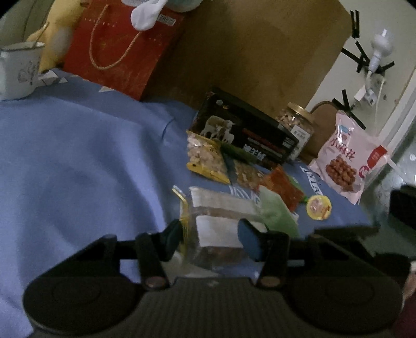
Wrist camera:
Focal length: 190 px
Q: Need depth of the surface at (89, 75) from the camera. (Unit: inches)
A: 11.1
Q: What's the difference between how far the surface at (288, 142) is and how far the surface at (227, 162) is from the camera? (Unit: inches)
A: 1.8
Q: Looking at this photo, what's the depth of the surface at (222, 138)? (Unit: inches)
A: 13.3
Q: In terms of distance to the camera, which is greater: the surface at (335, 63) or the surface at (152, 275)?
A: surface at (335, 63)
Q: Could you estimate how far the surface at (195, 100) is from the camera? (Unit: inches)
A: 18.5
